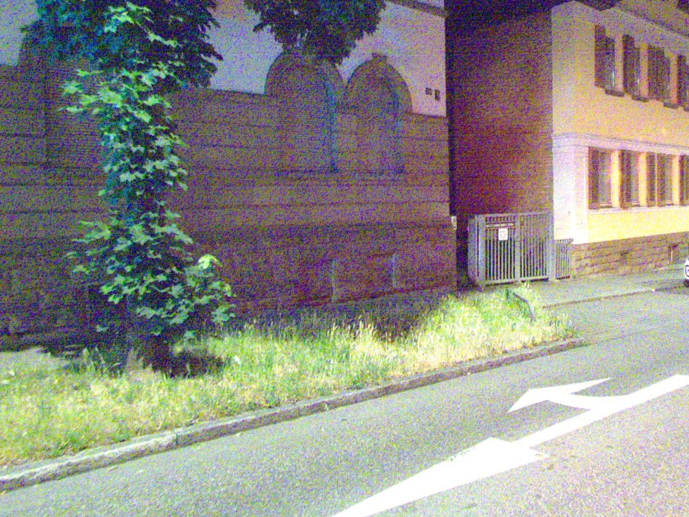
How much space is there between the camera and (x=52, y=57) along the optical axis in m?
4.81

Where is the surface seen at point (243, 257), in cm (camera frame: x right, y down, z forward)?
(-145, -3, 854)

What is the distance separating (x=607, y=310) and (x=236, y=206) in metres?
6.47

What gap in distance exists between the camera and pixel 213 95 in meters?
8.17

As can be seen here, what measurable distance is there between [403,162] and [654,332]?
4871 mm

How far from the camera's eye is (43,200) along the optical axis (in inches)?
272

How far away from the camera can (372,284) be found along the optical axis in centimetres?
1031

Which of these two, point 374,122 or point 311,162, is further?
point 374,122

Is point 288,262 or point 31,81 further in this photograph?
point 288,262

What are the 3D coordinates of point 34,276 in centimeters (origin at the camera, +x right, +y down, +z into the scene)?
(-356, 19, 685)

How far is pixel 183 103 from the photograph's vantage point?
7.89 metres

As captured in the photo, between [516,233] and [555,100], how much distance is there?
405cm

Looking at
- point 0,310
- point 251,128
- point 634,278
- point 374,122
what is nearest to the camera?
point 0,310

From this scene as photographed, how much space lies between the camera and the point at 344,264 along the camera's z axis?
32.0ft

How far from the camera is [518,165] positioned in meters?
15.7

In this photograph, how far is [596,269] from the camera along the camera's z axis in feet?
49.6

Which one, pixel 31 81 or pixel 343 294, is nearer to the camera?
pixel 31 81

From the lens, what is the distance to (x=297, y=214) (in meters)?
9.21

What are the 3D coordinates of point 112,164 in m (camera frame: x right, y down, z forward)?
(-1.79, -0.70, 4.55)

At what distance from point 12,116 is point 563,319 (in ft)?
23.8

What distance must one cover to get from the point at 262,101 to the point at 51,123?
9.46ft

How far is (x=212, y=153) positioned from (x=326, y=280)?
279cm

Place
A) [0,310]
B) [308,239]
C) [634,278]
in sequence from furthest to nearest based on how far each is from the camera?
[634,278] > [308,239] > [0,310]
